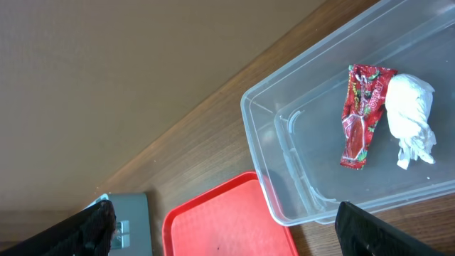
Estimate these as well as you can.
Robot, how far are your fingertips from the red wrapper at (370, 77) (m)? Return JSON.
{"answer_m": 0.294}
